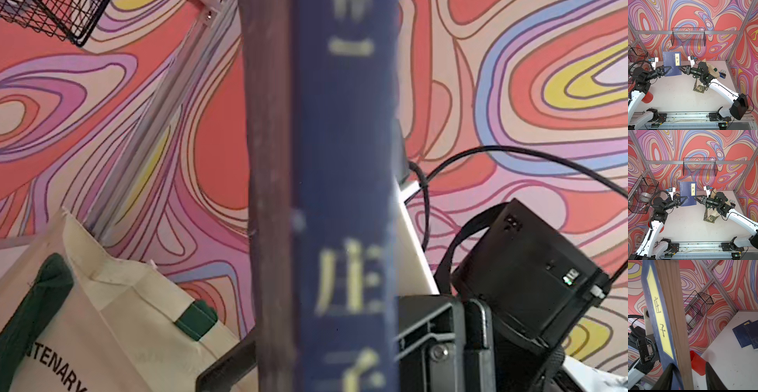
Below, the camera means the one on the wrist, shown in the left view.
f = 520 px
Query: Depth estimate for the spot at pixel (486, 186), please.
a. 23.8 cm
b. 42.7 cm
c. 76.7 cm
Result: c
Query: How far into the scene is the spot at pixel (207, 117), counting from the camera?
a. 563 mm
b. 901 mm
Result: b
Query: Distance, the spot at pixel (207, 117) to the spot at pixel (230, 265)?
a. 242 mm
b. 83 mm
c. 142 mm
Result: a
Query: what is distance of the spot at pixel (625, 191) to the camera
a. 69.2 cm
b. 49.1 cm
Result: a
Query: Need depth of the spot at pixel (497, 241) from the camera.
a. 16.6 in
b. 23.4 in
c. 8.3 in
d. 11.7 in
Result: d
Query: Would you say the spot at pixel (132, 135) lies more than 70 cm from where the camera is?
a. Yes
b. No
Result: a
